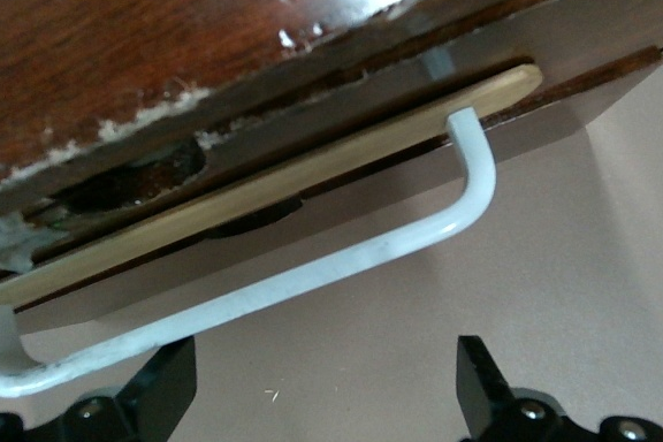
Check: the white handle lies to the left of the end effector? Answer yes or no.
Yes.
